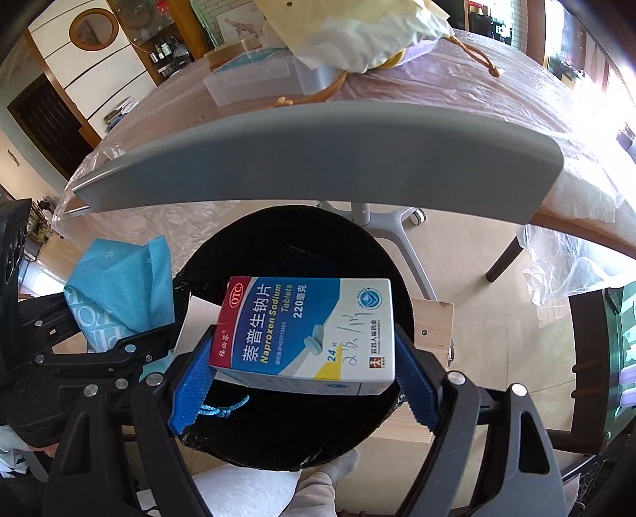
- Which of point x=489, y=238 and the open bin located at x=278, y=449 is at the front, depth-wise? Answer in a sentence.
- From the camera's viewpoint, the closer of point x=489, y=238 and the open bin located at x=278, y=449 is the open bin located at x=278, y=449.
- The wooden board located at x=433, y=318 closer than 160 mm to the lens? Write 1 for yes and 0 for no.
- 0
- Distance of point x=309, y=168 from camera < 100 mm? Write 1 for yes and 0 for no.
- 1
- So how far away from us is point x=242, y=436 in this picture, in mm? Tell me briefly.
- The depth of point x=242, y=436 is 155 mm.
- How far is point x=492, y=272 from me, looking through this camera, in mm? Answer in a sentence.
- From the viewpoint of this photo, point x=492, y=272 is 723 mm away.
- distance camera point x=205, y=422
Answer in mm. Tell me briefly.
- Point x=205, y=422 sits 162 mm from the camera.
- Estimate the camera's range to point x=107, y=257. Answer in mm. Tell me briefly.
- The z-distance from the camera to point x=107, y=257 is 113 mm.
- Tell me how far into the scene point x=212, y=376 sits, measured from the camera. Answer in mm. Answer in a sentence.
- Relative to the camera, point x=212, y=376 sits at a depth of 89 mm.
